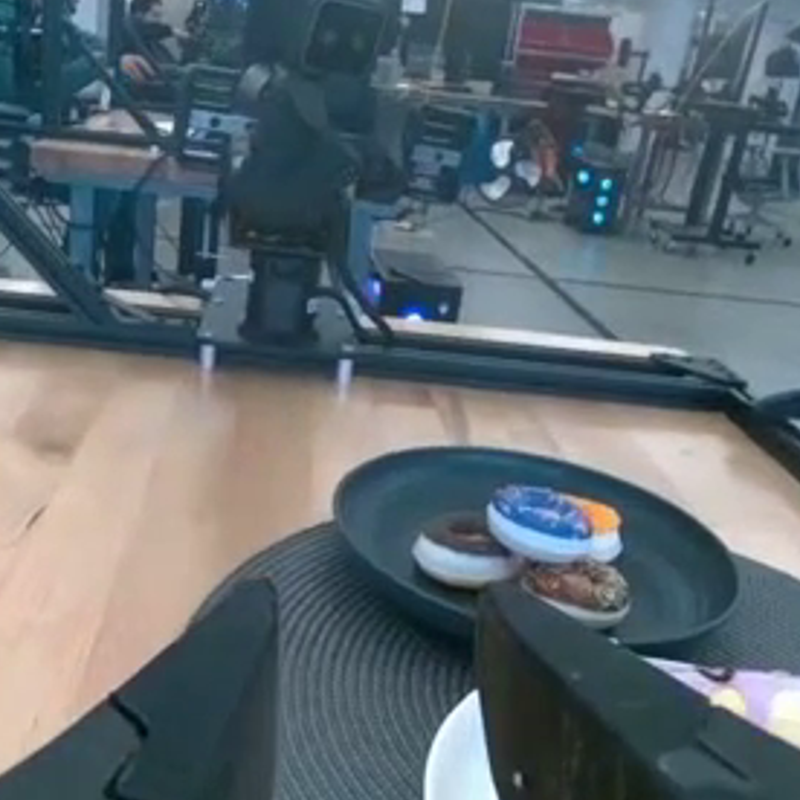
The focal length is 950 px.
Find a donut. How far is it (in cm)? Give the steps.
Position in the image: (459, 552)
Endpoints: (433, 577), (491, 534)
Span in pixels = √((491 − 433)² + (577 − 534)²) = 72 px
Physical span ≈ 3.5 cm
Depth = focal length × physical span / span in pixels = 950 × 3.5 / 72 = 46.2 cm
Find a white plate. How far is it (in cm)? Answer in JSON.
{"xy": [459, 781], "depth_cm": 31.2}
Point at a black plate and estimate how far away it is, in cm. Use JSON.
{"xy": [418, 482], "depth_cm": 51.0}
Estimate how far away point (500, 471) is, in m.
0.527
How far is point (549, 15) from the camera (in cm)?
371.5
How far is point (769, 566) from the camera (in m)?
0.500
